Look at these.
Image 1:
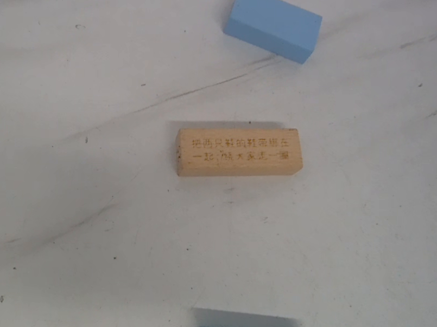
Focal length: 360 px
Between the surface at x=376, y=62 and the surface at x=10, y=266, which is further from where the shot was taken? surface at x=376, y=62
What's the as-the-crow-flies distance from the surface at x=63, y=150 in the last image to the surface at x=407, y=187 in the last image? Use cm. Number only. 21.8
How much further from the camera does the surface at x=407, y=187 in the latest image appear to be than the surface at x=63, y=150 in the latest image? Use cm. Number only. 6.9
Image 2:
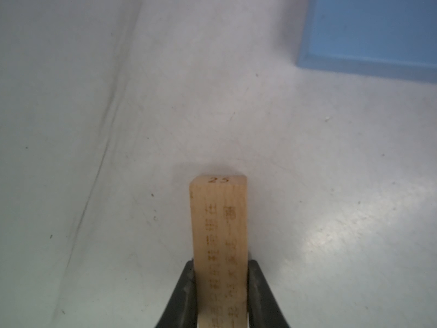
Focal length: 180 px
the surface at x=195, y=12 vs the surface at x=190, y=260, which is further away surface at x=190, y=260
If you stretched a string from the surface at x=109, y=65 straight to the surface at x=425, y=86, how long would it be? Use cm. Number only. 12.4
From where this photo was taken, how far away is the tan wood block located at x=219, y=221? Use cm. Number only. 7.5
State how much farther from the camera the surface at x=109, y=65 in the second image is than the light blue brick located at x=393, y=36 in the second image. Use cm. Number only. 2.6
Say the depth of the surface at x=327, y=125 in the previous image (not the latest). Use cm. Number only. 27.0
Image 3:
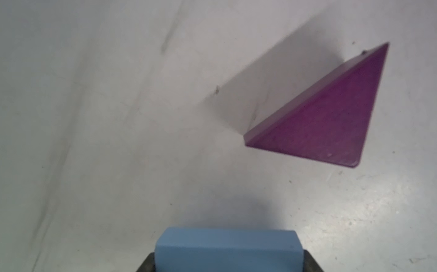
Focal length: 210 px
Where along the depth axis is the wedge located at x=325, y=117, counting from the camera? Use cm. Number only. 6.8
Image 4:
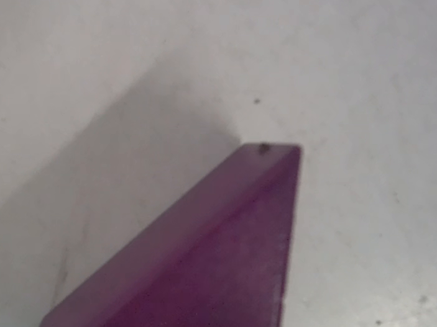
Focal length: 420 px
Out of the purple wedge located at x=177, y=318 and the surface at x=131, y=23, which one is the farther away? surface at x=131, y=23
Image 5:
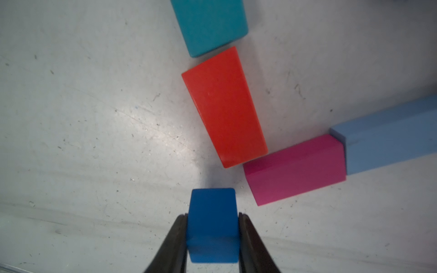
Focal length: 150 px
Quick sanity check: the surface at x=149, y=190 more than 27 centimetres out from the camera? no
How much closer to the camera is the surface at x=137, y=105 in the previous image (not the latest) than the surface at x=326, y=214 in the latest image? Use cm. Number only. 4.8
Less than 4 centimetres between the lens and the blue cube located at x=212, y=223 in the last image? no
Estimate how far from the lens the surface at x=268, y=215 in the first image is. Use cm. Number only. 23.5
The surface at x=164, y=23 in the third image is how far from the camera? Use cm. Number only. 9.4
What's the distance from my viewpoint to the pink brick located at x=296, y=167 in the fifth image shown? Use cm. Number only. 9.4
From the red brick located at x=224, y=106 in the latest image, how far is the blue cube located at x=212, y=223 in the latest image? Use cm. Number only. 5.9
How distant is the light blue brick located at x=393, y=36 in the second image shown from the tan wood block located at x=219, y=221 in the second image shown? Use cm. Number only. 8.0
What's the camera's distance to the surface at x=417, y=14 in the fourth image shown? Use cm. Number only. 9.8
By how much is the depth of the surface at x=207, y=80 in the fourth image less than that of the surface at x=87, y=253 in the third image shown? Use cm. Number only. 2.2
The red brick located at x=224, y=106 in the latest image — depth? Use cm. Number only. 8.1
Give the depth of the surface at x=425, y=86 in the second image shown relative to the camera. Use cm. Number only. 6.6
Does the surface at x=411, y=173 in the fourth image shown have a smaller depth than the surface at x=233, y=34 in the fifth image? no
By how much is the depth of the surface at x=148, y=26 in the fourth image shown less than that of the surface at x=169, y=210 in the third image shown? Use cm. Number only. 2.1
